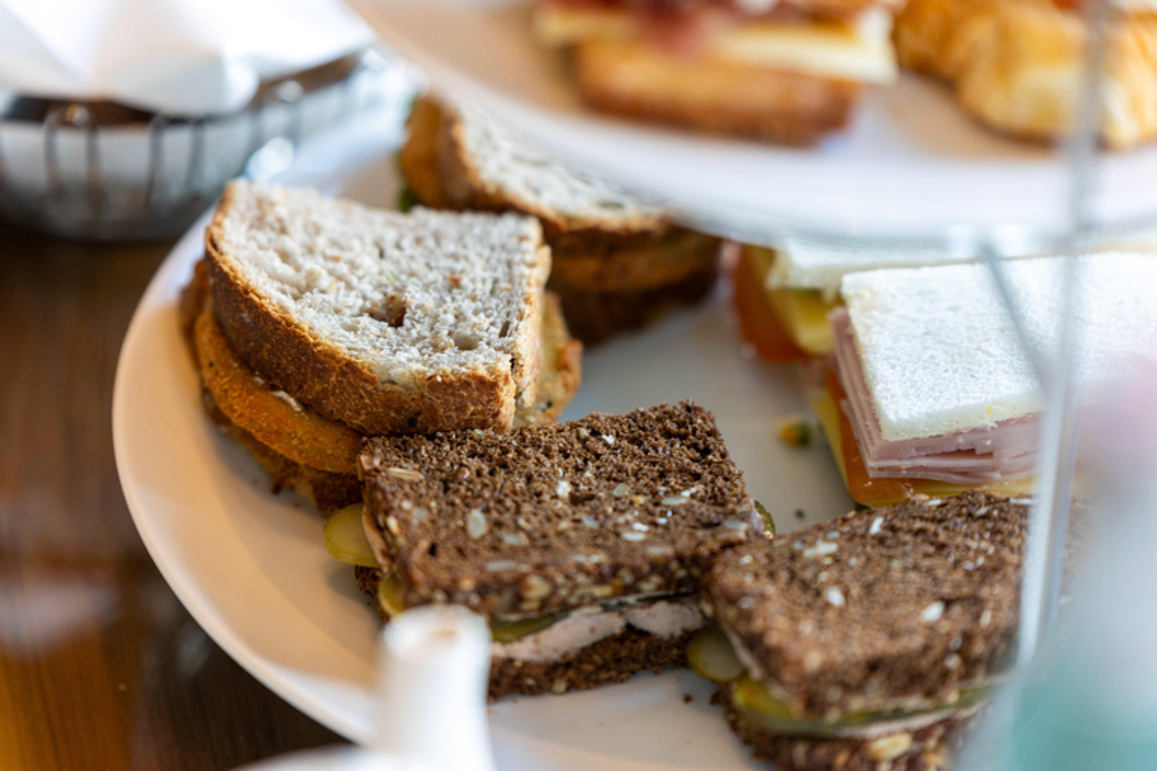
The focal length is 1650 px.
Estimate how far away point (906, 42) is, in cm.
27.5
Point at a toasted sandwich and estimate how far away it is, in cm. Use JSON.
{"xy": [559, 538], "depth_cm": 34.9}
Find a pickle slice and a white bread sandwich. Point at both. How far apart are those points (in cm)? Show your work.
Pickle slice: pixel (522, 627), depth ≈ 34.6 cm
White bread sandwich: pixel (368, 330), depth ≈ 39.0 cm
Offset in the image plane ≈ 7.4 cm
Depth offset = 39.0 - 34.6 = 4.4 cm
Straight-line distance = √(offset in the image plane² + depth offset²) = √(7.4² + 4.4²) = 8.6 cm
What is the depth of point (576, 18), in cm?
25.3
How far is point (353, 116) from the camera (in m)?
0.529
